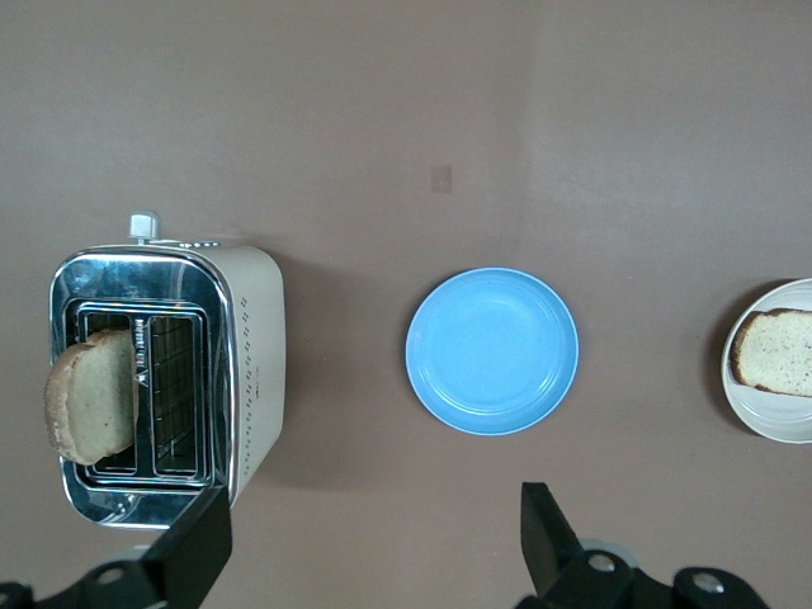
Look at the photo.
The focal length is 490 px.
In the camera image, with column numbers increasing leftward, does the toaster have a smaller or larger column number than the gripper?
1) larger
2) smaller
1) larger

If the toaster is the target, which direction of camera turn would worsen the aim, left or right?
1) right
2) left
1) right

